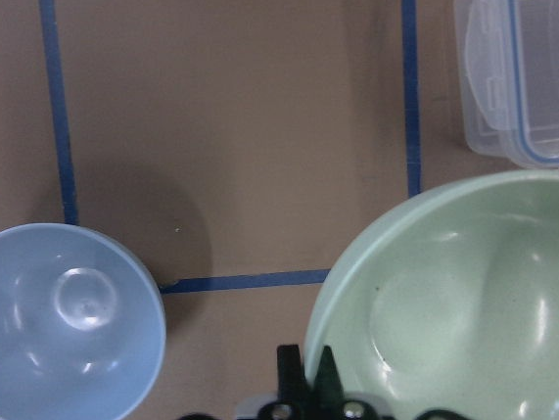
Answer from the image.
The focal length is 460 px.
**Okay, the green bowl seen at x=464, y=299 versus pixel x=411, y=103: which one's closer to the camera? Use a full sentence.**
Between the green bowl seen at x=464, y=299 and pixel x=411, y=103, the one more in the foreground is the green bowl seen at x=464, y=299.

